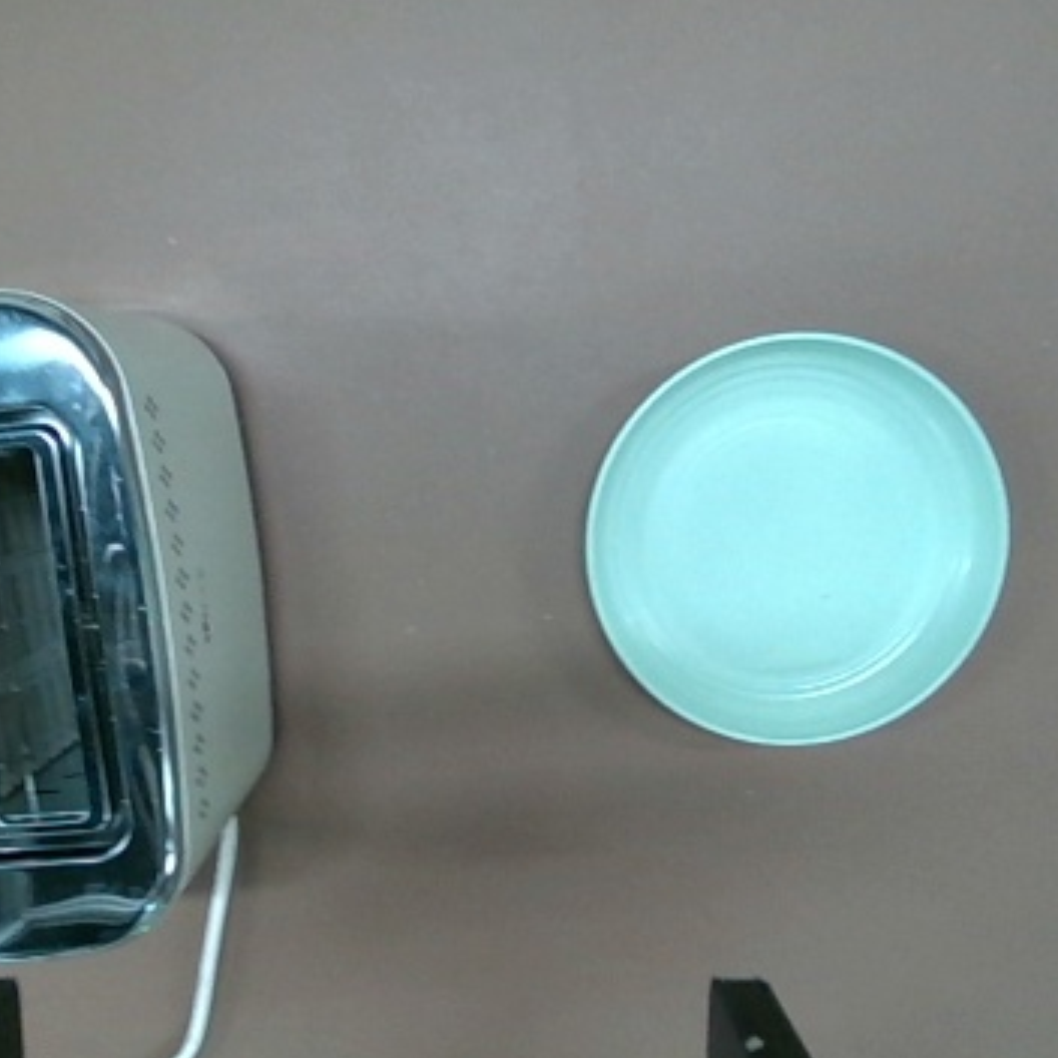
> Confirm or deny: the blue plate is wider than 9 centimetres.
yep
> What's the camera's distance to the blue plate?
It's roughly 57.2 centimetres from the lens.
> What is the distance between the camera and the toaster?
About 41.1 centimetres.
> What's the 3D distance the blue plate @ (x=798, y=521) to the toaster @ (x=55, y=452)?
About 35.1 centimetres, straight-line.
